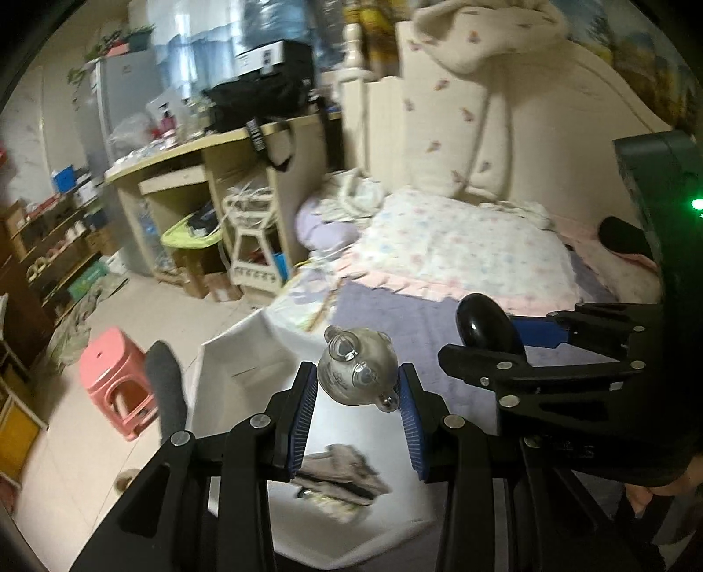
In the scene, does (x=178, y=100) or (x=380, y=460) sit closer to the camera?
(x=380, y=460)

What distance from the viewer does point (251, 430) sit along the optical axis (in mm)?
71

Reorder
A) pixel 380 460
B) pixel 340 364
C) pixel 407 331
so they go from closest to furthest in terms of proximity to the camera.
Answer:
pixel 340 364, pixel 380 460, pixel 407 331

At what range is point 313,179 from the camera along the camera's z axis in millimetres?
769

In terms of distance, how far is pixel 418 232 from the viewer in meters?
0.652

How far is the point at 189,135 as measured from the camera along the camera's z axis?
73.0cm

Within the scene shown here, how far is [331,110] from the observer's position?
784 mm

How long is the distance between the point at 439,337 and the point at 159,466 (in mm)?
500

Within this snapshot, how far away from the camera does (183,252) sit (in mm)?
1031

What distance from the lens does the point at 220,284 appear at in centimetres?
105.3

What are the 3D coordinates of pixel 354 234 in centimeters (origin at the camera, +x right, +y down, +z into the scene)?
(0.7, -13.2, 69.5)

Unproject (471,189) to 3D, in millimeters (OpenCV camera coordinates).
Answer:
(375, -309, 759)

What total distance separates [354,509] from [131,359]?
0.759m

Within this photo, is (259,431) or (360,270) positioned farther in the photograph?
(360,270)

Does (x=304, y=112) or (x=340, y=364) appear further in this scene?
(x=304, y=112)

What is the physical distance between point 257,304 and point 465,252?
0.793 metres

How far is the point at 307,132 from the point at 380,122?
27.1 cm

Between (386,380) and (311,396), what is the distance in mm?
33

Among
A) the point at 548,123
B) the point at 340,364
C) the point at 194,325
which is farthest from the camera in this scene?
the point at 194,325

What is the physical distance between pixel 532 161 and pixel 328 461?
0.952 meters

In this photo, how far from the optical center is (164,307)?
1139mm

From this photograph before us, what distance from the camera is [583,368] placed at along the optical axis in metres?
0.078

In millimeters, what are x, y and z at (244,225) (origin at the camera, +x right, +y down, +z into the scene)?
(-345, -197, 812)
